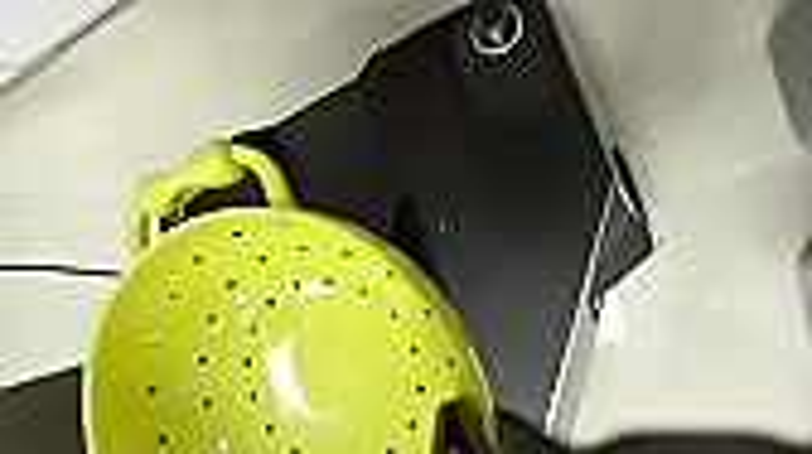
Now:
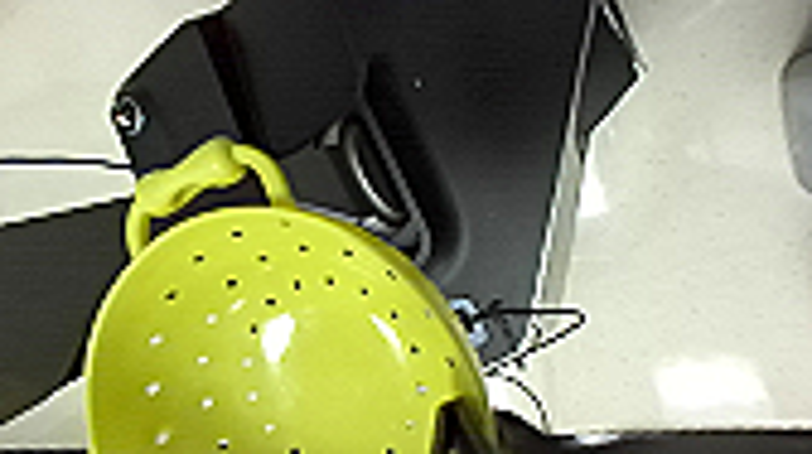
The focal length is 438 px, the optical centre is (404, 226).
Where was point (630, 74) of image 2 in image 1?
[646, 244]
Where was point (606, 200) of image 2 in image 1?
[621, 352]
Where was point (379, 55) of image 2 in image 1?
[408, 196]
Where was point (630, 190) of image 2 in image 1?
[645, 345]
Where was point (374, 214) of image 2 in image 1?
hidden
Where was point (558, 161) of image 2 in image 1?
[569, 328]
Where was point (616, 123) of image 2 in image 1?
[633, 275]
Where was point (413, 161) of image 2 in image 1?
hidden
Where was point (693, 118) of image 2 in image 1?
[711, 283]
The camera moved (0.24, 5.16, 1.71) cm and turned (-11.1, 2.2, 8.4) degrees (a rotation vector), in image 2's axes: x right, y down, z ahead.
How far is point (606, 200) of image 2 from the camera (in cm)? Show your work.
Same point in image 1: (621, 352)
Lens distortion: small
Without the rotation = (621, 352) rotated by (11.1, -2.2, -8.4) degrees = (604, 233)
Parallax in y = 233 - 200 = 33 px
Pixels from centre = 233 - 226 = 7 px
Depth = (focal length · move down - pixels from centre · move ahead) / parallax = (438 · 5.16 - 7 · 1.71) / 33 = (2260.08 - 11.97) / 33 = 2248.11 / 33 = 68.1 cm
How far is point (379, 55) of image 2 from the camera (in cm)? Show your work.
Same point in image 1: (408, 196)
Lens distortion: small
Without the rotation = (408, 196) rotated by (11.1, -2.2, -8.4) degrees = (380, 110)
Parallax in y = 110 - 55 = 55 px
Pixels from centre = 110 - 226 = -116 px
Depth = (focal length · move down - pixels from centre · move ahead) / parallax = (438 · 5.16 - (-116) · 1.71) / 55 = (2260.08 - (-198.36)) / 55 = 2458.44 / 55 = 44.7 cm
